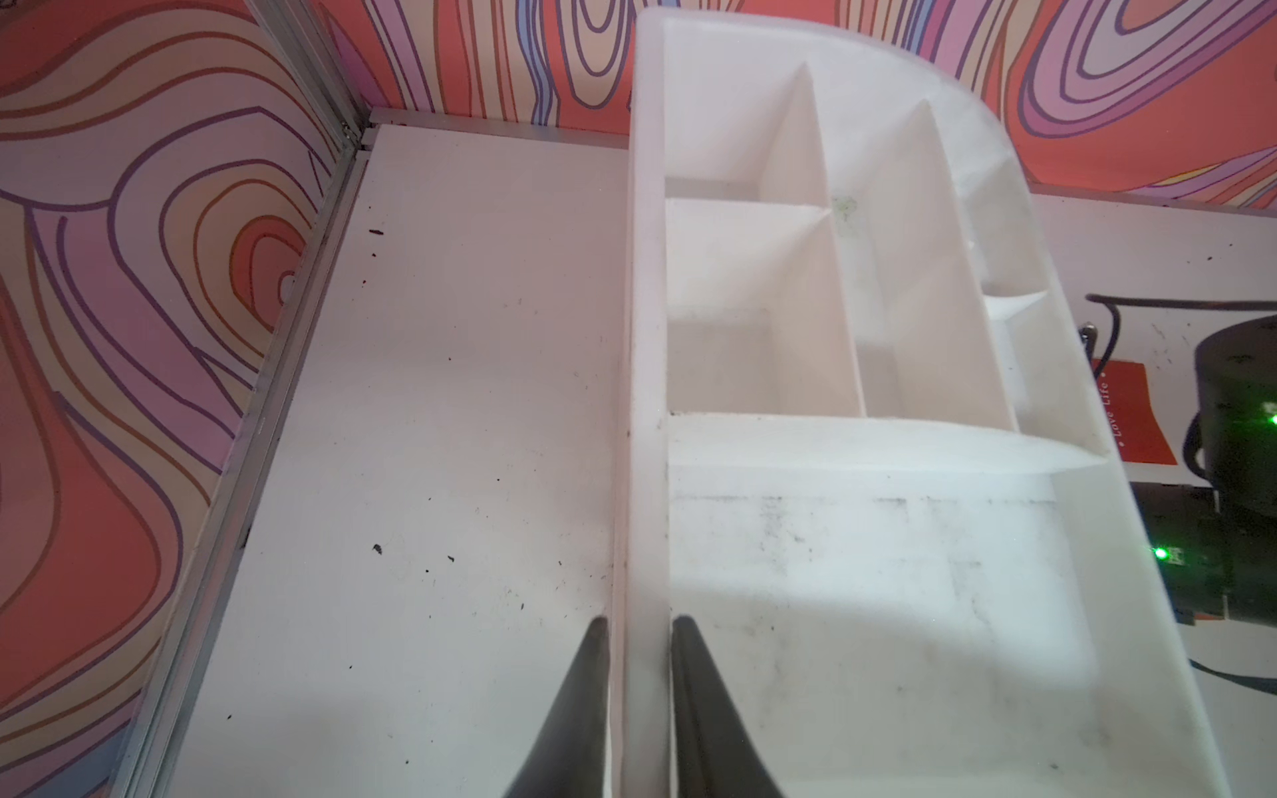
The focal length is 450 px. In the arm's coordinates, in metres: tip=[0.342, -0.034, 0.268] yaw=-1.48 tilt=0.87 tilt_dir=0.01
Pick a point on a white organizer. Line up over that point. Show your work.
White organizer: at (875, 505)
Where the gripper would land: (641, 644)
Offset right in the picture ≈ 0.088 m
Offset up in the picture ≈ 0.036 m
Picture right, in the arm's axes = (cos(yaw), sin(yaw)) = (cos(-1.48), sin(-1.48)) = (0.091, -0.996)
Picture up, in the arm's axes = (-sin(yaw), cos(yaw)) = (0.996, 0.091)
Move = offset right × picture right + offset up × picture up = 0.088 × (0.091, -0.996) + 0.036 × (0.996, 0.091) = (0.044, -0.084) m
New position = tip + move = (0.342, -0.034) + (0.044, -0.084) = (0.386, -0.118) m
Length of the move = √(0.044² + (-0.084)²) = 0.095 m
Lined up to begin with (within 0.02 m)? 0.095 ≥ 0.02, so no
